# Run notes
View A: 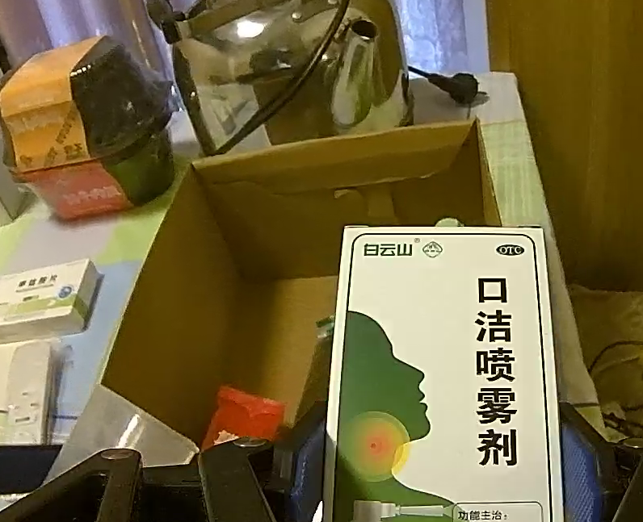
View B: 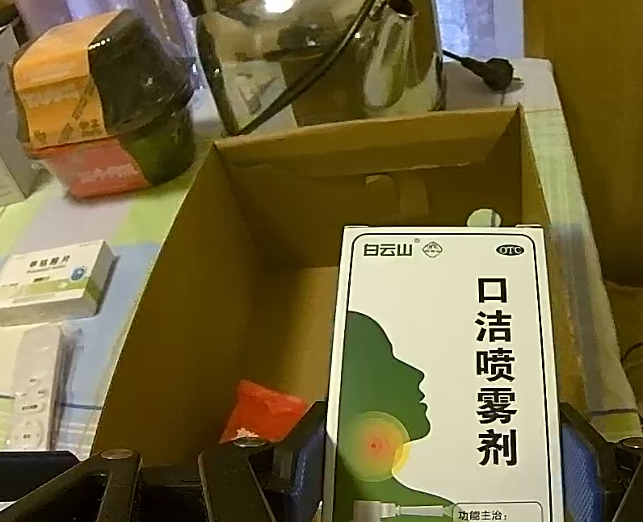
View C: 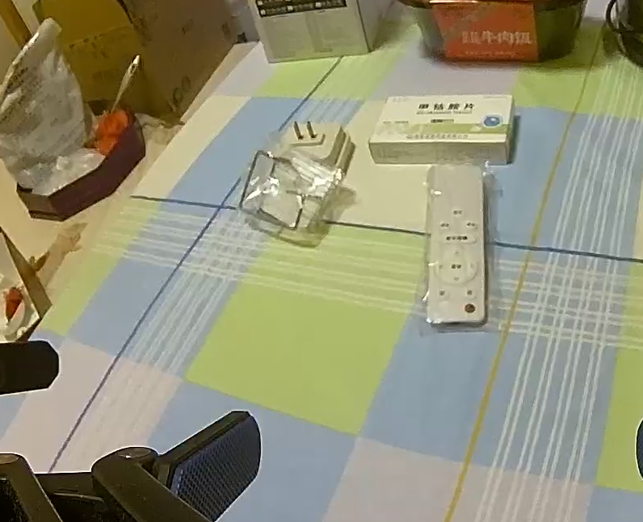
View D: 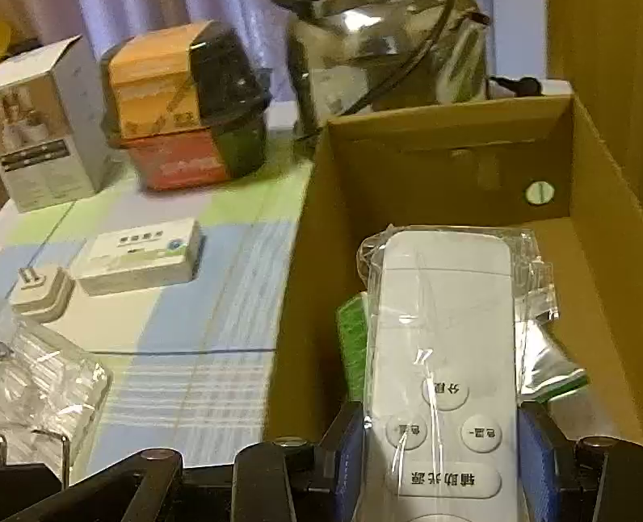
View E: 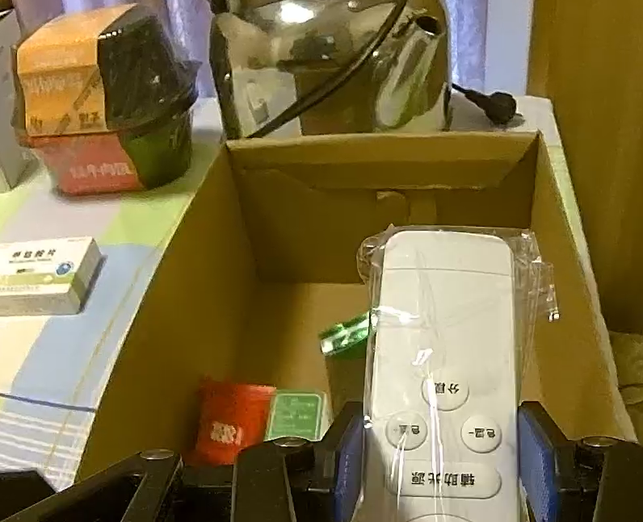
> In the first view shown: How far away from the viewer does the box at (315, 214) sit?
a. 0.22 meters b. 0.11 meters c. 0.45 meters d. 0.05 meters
c
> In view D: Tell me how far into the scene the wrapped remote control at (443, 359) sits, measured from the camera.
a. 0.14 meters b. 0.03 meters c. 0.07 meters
a
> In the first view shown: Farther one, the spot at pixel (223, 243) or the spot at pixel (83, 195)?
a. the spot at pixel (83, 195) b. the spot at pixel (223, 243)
a
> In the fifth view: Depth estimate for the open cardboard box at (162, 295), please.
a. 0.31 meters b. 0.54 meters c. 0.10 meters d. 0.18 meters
a
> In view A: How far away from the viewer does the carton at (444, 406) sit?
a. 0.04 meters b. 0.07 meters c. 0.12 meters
c
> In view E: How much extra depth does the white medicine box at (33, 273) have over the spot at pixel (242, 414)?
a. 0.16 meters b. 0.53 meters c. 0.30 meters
a
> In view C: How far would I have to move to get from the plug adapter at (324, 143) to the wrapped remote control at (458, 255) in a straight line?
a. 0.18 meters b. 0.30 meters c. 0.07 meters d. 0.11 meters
a
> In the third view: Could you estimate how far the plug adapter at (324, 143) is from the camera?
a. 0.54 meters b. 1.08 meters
a
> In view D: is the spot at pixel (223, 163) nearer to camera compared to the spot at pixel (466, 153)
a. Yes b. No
b
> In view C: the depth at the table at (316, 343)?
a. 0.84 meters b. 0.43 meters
b
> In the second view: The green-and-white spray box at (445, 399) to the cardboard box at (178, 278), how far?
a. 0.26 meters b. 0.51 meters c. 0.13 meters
a
